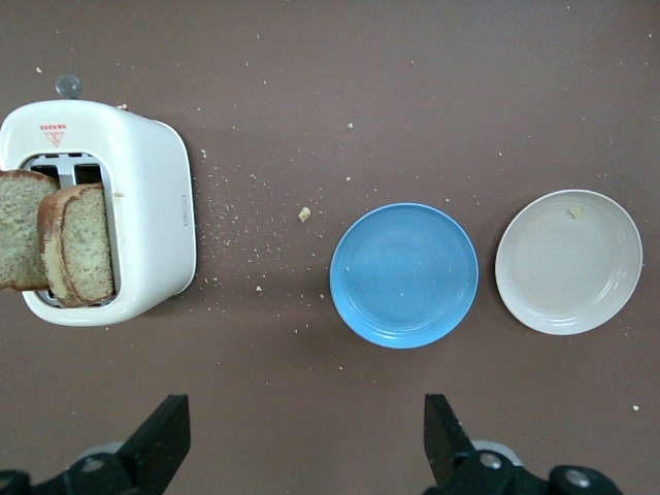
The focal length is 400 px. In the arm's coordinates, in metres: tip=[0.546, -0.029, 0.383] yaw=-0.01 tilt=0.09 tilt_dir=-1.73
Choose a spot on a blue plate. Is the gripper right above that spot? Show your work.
Blue plate: at (404, 268)
Going straight down, the gripper lands at: (329, 248)
Gap right in the image ≈ 0.102 m
Gap up in the image ≈ -0.030 m
Image right, in the arm's axes = (cos(yaw), sin(yaw)) = (cos(-0.01), sin(-0.01)) = (1.000, -0.010)
Image up, in the arm's axes = (-sin(yaw), cos(yaw)) = (0.010, 1.000)
Move = gap right × image right + gap up × image up = 0.102 × (1.000, -0.010) + (-0.030) × (0.010, 1.000) = (0.102, -0.031) m
New position = tip + move = (0.546, -0.029) + (0.102, -0.031) = (0.648, -0.060) m
Distance to move = √(0.102² + (-0.031)²) = 0.107 m
Lined up (within 0.02 m)? 0.107 ≥ 0.02, so no
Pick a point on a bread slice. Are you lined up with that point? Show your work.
Bread slice: at (24, 188)
Going straight down, the gripper lands at: (329, 248)
Gap right in the image ≈ -0.266 m
Gap up in the image ≈ 0.091 m
Image right, in the arm's axes = (cos(yaw), sin(yaw)) = (cos(-0.01), sin(-0.01)) = (1.000, -0.010)
Image up, in the arm's axes = (-sin(yaw), cos(yaw)) = (0.010, 1.000)
Move = gap right × image right + gap up × image up = -0.266 × (1.000, -0.010) + 0.091 × (0.010, 1.000) = (-0.265, 0.094) m
New position = tip + move = (0.546, -0.029) + (-0.265, 0.094) = (0.281, 0.065) m
Distance to move = √((-0.265)² + 0.094²) = 0.281 m
Lined up (within 0.02 m)? 0.281 ≥ 0.02, so no
